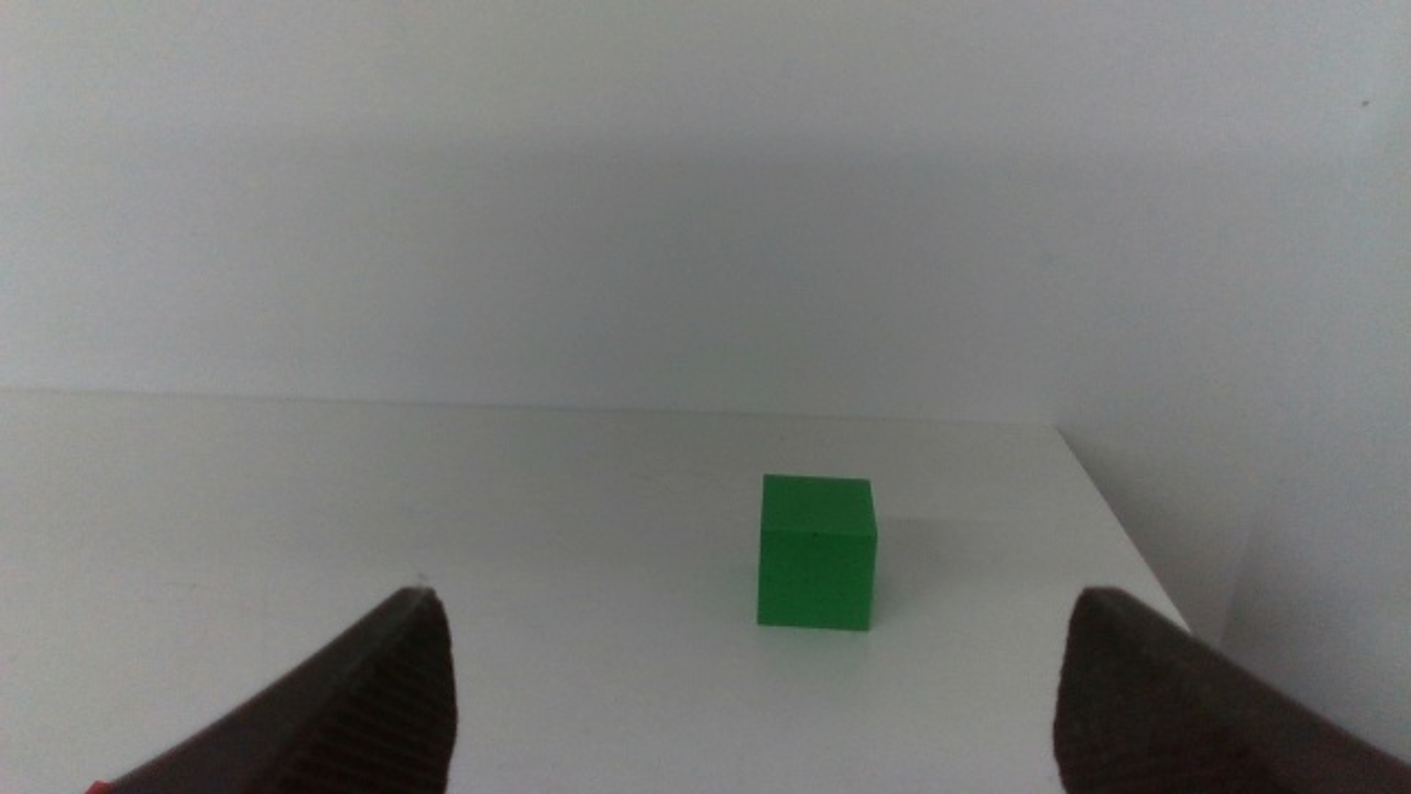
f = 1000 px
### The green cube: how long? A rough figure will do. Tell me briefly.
Taking its longest dimension, the green cube measures about 0.07 m.

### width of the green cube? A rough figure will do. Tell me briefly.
The breadth of the green cube is about 0.05 m.

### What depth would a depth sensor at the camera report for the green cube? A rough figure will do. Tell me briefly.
Looking through the camera, the green cube is about 0.44 m away.

